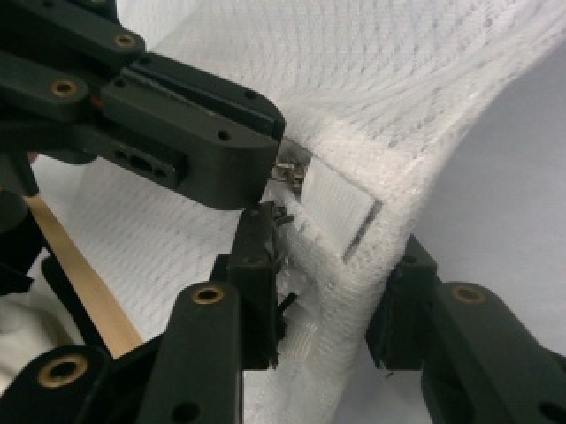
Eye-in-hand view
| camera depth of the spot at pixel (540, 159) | 9.7 cm |
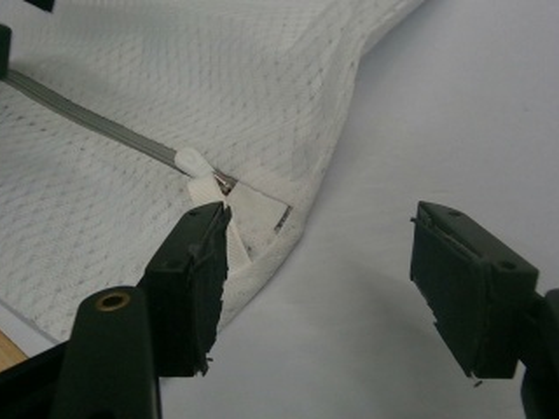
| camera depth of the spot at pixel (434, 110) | 15.7 cm |
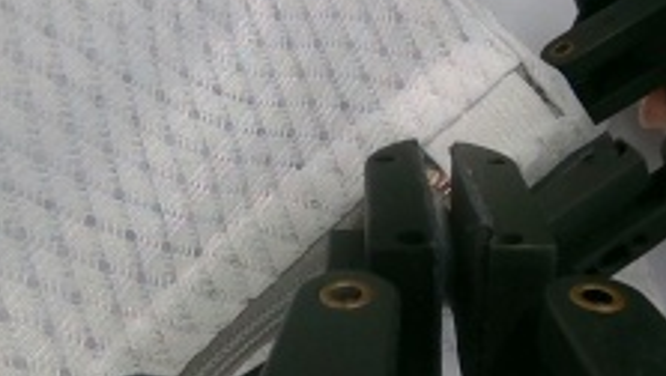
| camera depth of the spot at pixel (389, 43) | 13.1 cm |
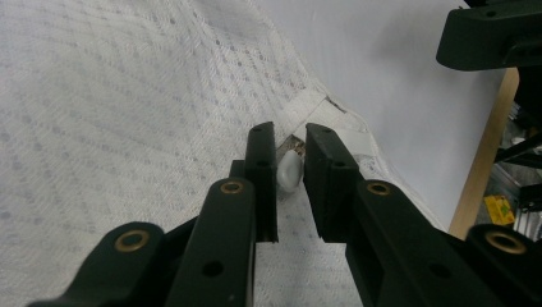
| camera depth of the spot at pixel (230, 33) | 12.5 cm |
